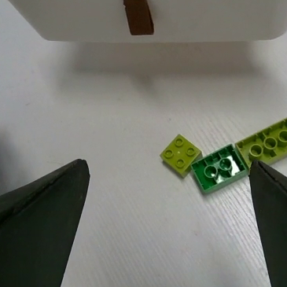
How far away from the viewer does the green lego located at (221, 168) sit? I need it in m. About 0.30 metres.
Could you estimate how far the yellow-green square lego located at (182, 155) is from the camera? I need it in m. The camera is 0.32 metres from the yellow-green square lego located at (182, 155).
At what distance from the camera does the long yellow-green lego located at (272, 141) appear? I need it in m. 0.30 metres.
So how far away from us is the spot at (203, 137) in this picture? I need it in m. The depth is 0.34 metres.
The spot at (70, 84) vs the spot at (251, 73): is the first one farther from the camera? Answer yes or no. Yes
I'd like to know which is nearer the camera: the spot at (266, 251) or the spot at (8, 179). Pretty sure it's the spot at (266, 251).
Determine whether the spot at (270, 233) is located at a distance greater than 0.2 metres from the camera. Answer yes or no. No
